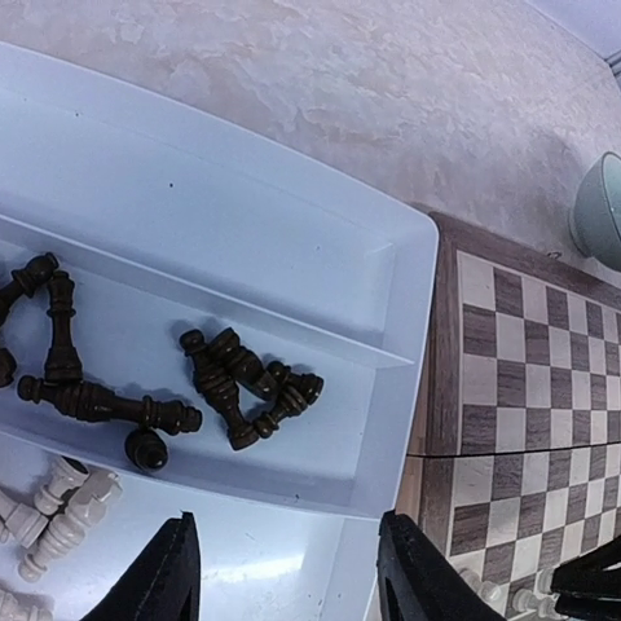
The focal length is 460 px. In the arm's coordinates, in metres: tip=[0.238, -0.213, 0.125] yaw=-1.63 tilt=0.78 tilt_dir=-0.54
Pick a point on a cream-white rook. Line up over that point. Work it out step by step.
Cream-white rook: at (26, 523)
Spot straight below the gripper: (184, 475)
Offset right in the image ~ -0.072 m
Offset up in the image ~ -0.022 m
Image right, in the arm's axes = (cos(yaw), sin(yaw)) = (cos(-1.63), sin(-1.63)) = (-0.059, -0.998)
Image up, in the arm's axes = (-sin(yaw), cos(yaw)) = (0.998, -0.059)
Move = offset right * image right + offset up * image up = -0.072 * (-0.059, -0.998) + (-0.022) * (0.998, -0.059) = (-0.018, 0.073) m
New position = tip + move = (0.238, -0.213) + (-0.018, 0.073) = (0.220, -0.140) m
Distance to move = sqrt((-0.018)**2 + 0.073**2) = 0.075 m
Lined up before the move (within 0.02 m)? 0.075 >= 0.02, so no
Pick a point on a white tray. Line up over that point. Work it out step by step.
White tray: at (184, 220)
Spot straight below the gripper: (184, 475)
Offset right in the image ~ -0.001 m
Offset up in the image ~ 0.122 m
Image right, in the arm's axes = (cos(yaw), sin(yaw)) = (cos(-1.63), sin(-1.63)) = (-0.059, -0.998)
Image up, in the arm's axes = (-sin(yaw), cos(yaw)) = (0.998, -0.059)
Move = offset right * image right + offset up * image up = -0.001 * (-0.059, -0.998) + 0.122 * (0.998, -0.059) = (0.122, -0.006) m
New position = tip + move = (0.238, -0.213) + (0.122, -0.006) = (0.360, -0.219) m
Distance to move = sqrt(0.122**2 + (-0.006)**2) = 0.122 m
Lined up before the move (within 0.02 m)? 0.122 >= 0.02, so no
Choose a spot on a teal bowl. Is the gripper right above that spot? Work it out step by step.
Teal bowl: at (610, 220)
Spot straight below the gripper: (184, 475)
Offset right in the image ~ 0.319 m
Offset up in the image ~ 0.160 m
Image right, in the arm's axes = (cos(yaw), sin(yaw)) = (cos(-1.63), sin(-1.63)) = (-0.059, -0.998)
Image up, in the arm's axes = (-sin(yaw), cos(yaw)) = (0.998, -0.059)
Move = offset right * image right + offset up * image up = 0.319 * (-0.059, -0.998) + 0.160 * (0.998, -0.059) = (0.141, -0.328) m
New position = tip + move = (0.238, -0.213) + (0.141, -0.328) = (0.379, -0.541) m
Distance to move = sqrt(0.141**2 + (-0.328)**2) = 0.357 m
Lined up (within 0.02 m)? 0.357 >= 0.02, so no
